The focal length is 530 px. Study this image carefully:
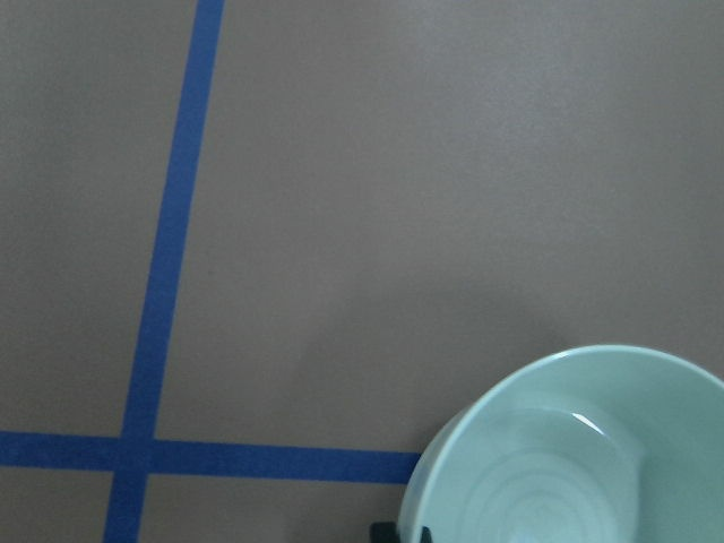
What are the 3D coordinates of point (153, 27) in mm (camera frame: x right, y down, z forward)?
(-81, -96, 203)

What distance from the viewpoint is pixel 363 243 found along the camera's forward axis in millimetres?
192

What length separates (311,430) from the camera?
174mm

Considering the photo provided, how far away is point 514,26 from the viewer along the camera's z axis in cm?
22.9

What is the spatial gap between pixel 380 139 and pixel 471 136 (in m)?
0.037

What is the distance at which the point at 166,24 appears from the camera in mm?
205

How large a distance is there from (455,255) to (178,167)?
0.348ft

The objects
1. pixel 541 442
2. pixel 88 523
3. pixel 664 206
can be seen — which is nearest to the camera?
pixel 88 523

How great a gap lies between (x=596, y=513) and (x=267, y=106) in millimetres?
191

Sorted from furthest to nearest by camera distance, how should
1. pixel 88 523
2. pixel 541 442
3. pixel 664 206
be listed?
pixel 664 206, pixel 541 442, pixel 88 523

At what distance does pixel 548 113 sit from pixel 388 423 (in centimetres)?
14.2

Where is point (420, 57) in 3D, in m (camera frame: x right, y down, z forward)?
(0.024, -0.090, 0.217)

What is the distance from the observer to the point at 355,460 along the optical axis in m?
0.174

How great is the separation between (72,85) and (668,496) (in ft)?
0.847

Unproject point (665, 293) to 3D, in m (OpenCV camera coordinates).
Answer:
(0.119, 0.007, 0.207)

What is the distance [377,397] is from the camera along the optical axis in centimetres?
18.0

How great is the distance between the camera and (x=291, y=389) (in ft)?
0.576

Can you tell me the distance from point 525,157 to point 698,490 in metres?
0.134

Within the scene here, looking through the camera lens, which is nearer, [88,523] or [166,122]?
[88,523]

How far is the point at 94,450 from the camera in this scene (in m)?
0.164

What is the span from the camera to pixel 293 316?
181 mm

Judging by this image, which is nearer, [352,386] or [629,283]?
[352,386]
